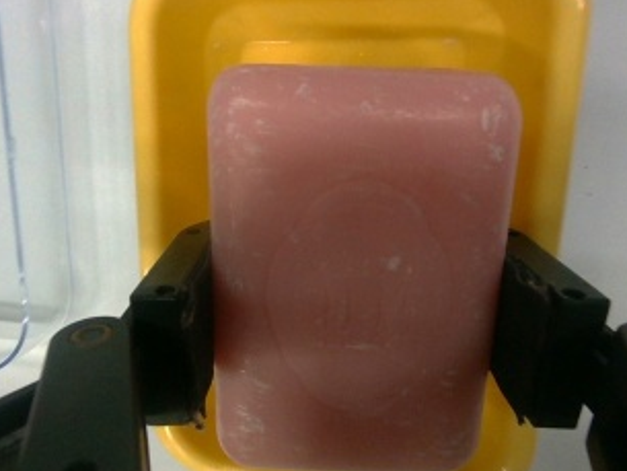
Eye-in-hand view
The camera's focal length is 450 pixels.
0.074 m — is the spot at pixel (463, 38) closer than that to the camera? Write 1 for yes and 0 for no.
=> 0
How far is the spot at pixel (463, 38) away from the pink soap at (360, 266)?
=> I get 0.067 m.
Compare the depth of the pink soap at (360, 266) and the spot at pixel (105, 295). Which is farther?
=> The spot at pixel (105, 295) is farther.
